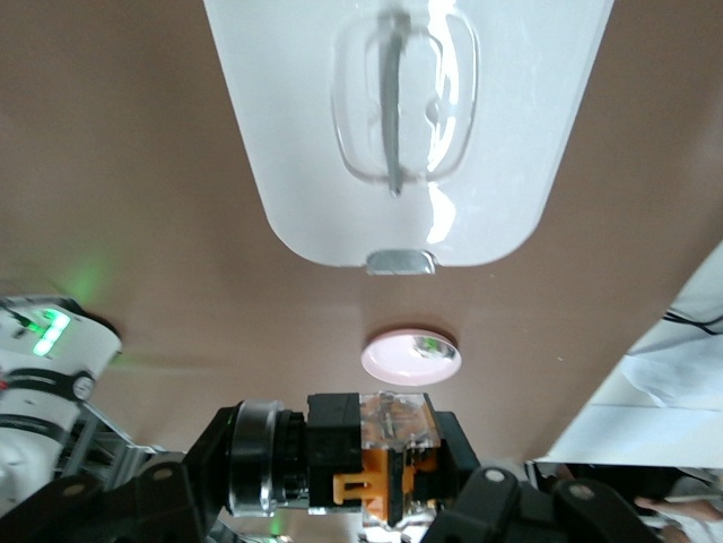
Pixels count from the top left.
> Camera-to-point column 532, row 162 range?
323 mm from the camera.
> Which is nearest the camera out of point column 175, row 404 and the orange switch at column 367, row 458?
That's the orange switch at column 367, row 458.
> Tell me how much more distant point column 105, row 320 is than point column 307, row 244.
Just about 394 mm.
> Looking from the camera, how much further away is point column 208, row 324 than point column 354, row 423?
648 mm, approximately.
